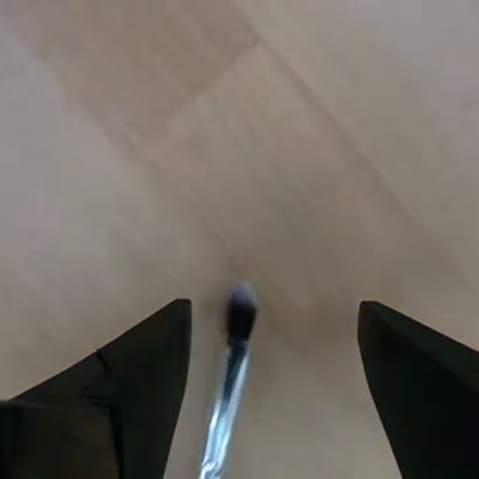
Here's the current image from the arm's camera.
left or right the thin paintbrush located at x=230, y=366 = Left
